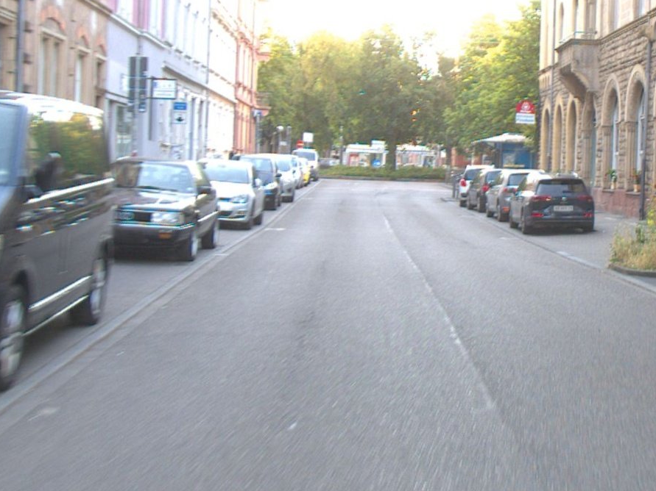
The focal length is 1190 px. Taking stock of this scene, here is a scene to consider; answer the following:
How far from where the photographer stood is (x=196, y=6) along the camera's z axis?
171 feet

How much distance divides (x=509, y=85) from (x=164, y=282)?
54.6m

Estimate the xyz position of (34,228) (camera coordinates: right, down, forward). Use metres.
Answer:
(-1.99, -0.12, 8.40)

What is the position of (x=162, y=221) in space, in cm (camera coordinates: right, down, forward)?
(-229, -33, 1699)

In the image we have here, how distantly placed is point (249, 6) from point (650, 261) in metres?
61.3

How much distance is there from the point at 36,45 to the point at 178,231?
10.9 meters

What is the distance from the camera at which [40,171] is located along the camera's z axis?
821 centimetres

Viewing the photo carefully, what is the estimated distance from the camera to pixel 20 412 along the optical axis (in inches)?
298

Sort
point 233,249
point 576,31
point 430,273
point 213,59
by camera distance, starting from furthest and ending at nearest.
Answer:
point 213,59 → point 576,31 → point 233,249 → point 430,273

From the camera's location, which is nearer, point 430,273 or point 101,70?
point 430,273

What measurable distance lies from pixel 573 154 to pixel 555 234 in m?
16.8

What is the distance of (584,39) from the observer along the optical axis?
37.8 metres

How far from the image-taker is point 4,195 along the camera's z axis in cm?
799

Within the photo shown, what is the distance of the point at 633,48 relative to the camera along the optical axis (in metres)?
33.4

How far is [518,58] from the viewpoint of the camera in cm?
6778

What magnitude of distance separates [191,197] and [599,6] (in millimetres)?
23464

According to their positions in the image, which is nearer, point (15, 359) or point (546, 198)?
point (15, 359)

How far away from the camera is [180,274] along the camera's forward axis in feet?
51.5

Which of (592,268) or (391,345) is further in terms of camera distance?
(592,268)

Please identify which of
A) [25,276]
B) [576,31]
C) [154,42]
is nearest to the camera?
[25,276]

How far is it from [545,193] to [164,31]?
63.7 feet

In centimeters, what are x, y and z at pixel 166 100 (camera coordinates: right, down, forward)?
(-602, -521, 4543)

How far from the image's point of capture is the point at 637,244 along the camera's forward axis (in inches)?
738
